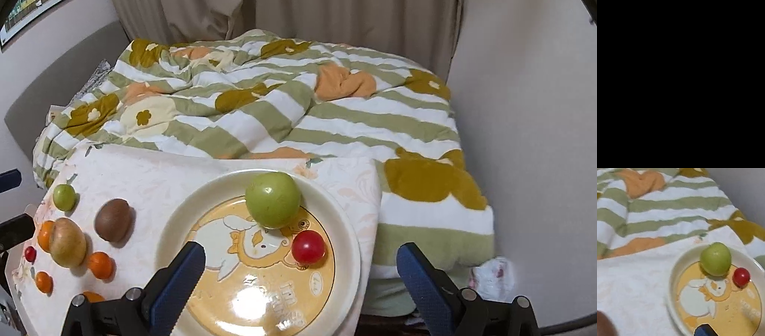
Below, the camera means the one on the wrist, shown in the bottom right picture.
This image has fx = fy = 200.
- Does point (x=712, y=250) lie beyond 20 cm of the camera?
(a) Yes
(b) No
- a
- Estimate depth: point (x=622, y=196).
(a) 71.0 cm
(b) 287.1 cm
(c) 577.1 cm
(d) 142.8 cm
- a
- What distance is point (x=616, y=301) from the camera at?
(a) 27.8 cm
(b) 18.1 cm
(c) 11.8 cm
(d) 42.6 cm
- a
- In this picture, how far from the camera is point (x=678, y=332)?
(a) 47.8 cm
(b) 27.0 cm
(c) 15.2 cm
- b
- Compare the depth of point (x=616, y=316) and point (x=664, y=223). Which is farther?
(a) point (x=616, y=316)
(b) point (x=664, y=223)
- b
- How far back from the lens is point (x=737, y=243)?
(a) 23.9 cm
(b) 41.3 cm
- b
